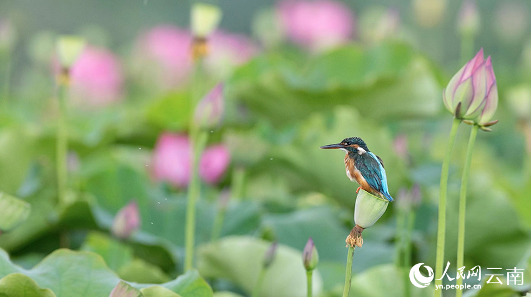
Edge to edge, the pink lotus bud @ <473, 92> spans 0.09 m.
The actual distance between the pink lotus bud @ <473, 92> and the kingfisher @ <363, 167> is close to 0.24 m.
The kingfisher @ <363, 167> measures 0.06 m across.
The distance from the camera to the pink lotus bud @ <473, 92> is 1.59 m.
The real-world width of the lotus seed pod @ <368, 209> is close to 0.06 m.
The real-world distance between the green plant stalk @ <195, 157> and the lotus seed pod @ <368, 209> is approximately 0.70 m.
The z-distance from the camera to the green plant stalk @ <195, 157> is 2.11 m.
